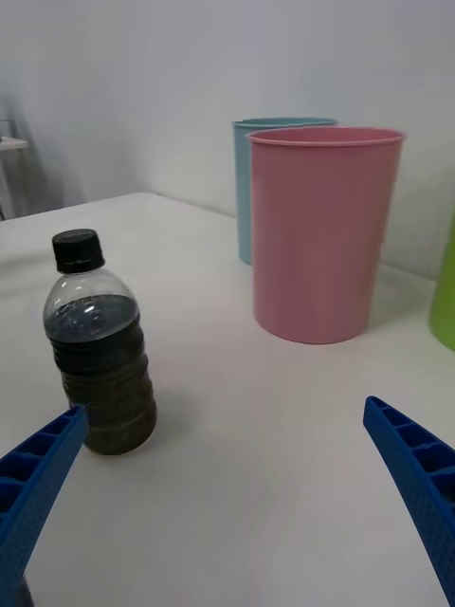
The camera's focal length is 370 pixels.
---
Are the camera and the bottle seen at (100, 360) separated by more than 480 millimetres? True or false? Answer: false
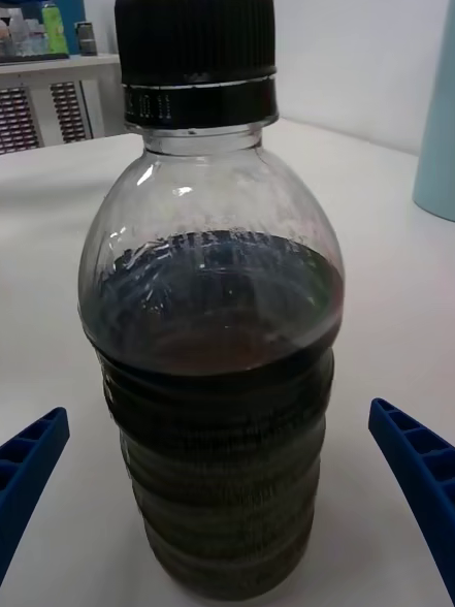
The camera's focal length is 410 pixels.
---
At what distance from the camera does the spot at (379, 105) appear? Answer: 654 millimetres
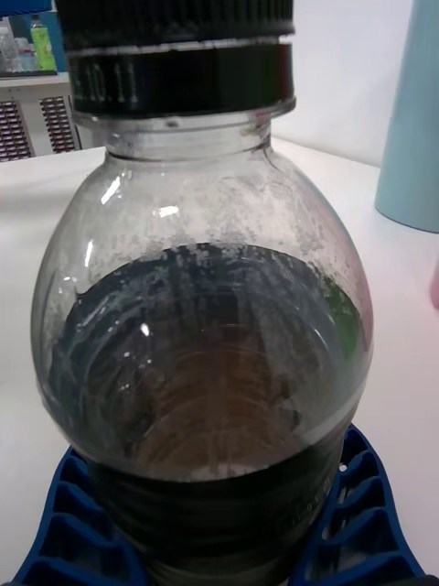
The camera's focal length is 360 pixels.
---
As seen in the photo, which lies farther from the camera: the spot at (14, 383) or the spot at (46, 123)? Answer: the spot at (46, 123)
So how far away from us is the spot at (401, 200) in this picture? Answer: 398 millimetres
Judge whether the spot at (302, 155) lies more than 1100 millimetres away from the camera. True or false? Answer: false
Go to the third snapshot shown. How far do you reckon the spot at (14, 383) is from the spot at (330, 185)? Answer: 473 millimetres
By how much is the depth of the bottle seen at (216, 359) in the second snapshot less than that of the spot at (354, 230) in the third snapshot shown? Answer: 316 millimetres
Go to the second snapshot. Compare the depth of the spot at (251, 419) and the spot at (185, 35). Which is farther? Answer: the spot at (251, 419)
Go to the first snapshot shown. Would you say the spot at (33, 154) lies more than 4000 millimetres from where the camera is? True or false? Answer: false
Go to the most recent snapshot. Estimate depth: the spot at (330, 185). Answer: 525 millimetres
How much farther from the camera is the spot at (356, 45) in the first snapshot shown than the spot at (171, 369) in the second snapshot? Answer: 461 millimetres
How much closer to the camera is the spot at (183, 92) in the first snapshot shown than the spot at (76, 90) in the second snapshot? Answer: 1492 millimetres
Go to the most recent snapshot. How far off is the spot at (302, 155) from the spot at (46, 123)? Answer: 1198 millimetres
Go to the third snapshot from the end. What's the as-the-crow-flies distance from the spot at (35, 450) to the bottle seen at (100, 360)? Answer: 143 millimetres
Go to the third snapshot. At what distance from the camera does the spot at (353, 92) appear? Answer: 597 millimetres
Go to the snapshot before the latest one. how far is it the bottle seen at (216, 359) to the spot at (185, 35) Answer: 58 millimetres
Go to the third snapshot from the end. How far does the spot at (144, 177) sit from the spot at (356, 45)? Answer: 746 millimetres
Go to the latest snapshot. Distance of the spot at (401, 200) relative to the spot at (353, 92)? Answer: 309 millimetres
